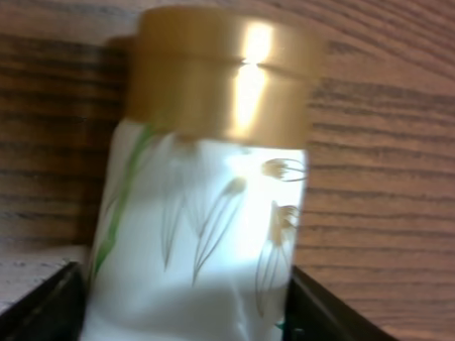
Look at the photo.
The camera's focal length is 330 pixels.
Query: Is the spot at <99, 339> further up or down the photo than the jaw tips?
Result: The spot at <99, 339> is further down in the photo.
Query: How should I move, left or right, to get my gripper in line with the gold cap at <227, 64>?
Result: Easy: right.
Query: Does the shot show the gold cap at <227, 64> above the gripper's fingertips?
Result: Yes.
